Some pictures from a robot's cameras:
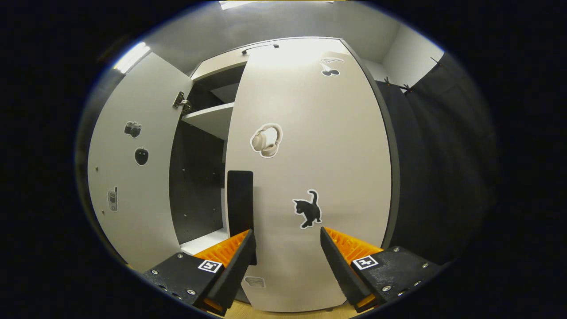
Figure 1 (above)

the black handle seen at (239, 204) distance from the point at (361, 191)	16.3 cm
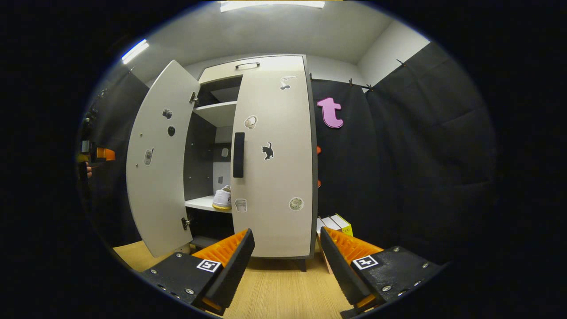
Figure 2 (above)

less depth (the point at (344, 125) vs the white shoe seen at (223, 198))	The white shoe seen at (223, 198)
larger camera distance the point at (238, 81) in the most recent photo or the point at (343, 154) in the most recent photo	The point at (343, 154) in the most recent photo
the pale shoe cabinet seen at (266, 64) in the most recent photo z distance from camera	48.7 cm
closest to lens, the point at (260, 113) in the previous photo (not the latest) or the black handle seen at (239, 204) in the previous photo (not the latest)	The black handle seen at (239, 204) in the previous photo (not the latest)
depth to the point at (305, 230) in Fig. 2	40.7 cm
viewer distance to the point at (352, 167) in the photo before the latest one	18.2 cm
